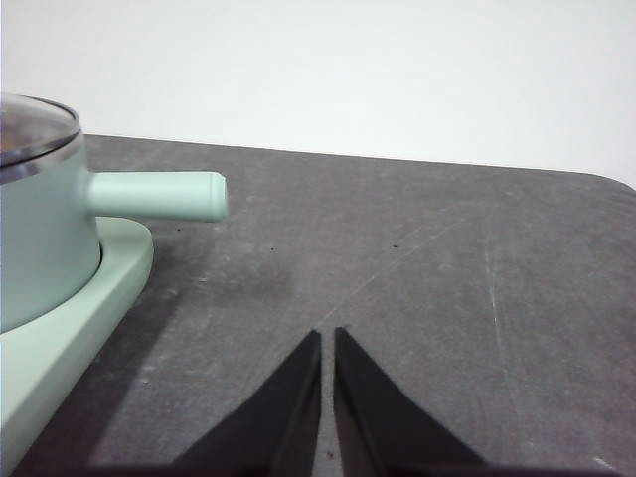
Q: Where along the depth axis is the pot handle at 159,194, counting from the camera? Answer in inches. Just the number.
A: 10.4
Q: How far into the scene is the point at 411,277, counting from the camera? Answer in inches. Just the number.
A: 16.4
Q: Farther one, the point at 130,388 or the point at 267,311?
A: point at 267,311
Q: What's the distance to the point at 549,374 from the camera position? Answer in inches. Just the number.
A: 12.5
